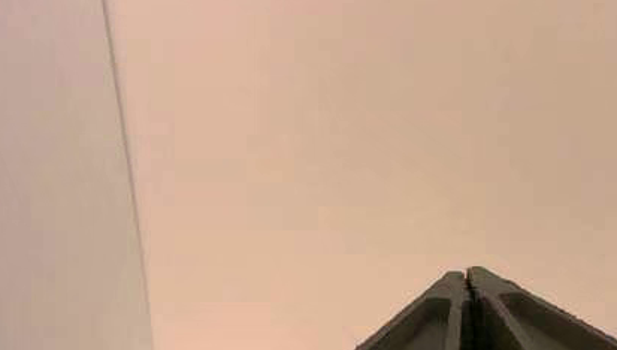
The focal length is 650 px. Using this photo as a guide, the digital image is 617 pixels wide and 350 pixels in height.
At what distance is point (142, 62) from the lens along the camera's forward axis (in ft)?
2.014

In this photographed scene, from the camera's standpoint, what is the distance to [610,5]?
520mm

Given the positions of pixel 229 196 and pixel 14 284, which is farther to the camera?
pixel 229 196

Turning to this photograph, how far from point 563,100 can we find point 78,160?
1.379ft

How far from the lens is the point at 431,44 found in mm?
560

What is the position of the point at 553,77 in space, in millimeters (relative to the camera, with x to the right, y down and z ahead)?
(217, -88, 550)

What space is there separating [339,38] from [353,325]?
29.5cm

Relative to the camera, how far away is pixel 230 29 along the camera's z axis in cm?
59.0

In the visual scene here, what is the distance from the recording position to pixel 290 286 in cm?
66.9

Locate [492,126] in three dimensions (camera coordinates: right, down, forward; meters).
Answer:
(0.168, -0.045, 0.575)

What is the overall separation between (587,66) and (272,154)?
29.8 centimetres

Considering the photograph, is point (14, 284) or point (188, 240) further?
point (188, 240)

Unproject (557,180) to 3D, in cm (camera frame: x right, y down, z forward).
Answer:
(23.5, 0.5, 58.2)

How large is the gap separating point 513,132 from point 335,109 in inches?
6.45

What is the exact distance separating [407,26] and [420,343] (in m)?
0.491

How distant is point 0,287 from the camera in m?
0.496

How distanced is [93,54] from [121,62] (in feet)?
0.091

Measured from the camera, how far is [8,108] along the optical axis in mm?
499

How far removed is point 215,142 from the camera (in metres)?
0.628

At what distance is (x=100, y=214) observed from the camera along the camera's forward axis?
61.3 centimetres
